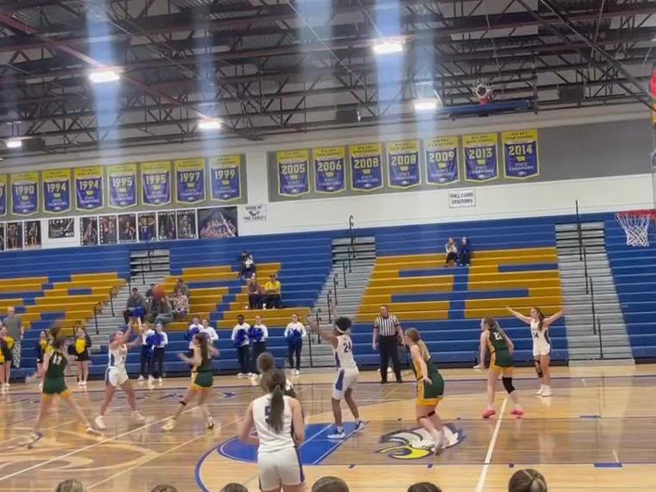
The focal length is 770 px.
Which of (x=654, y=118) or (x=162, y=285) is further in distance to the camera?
(x=162, y=285)

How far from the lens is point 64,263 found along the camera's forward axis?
92.5 feet

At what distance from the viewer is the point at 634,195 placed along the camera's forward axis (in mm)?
24794

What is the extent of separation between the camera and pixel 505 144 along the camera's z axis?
26.0 meters

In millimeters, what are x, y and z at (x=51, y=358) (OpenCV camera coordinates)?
(-3986, 1624, 11145)

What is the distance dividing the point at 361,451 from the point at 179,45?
12632 mm

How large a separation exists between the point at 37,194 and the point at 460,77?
17205mm

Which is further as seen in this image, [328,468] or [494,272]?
[494,272]

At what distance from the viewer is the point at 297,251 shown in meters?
26.2

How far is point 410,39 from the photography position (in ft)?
57.4

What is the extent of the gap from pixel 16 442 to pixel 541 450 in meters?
7.44

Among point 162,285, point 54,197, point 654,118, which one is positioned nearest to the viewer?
point 654,118

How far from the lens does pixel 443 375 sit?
1725 cm

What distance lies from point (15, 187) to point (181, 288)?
11169 millimetres

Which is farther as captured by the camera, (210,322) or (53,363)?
(210,322)

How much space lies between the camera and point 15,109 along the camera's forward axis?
24712 millimetres

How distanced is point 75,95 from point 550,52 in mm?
13501

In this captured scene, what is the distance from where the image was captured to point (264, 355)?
22.7 feet

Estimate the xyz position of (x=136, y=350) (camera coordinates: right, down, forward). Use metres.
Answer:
(-5.41, 2.95, 21.85)

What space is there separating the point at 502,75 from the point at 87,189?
1602cm

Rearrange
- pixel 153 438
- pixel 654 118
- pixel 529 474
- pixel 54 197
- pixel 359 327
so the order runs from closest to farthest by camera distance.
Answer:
pixel 529 474 → pixel 153 438 → pixel 654 118 → pixel 359 327 → pixel 54 197

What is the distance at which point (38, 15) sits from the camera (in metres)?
17.9

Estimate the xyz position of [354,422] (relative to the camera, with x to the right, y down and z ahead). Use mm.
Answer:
(401, 2647, 11521)
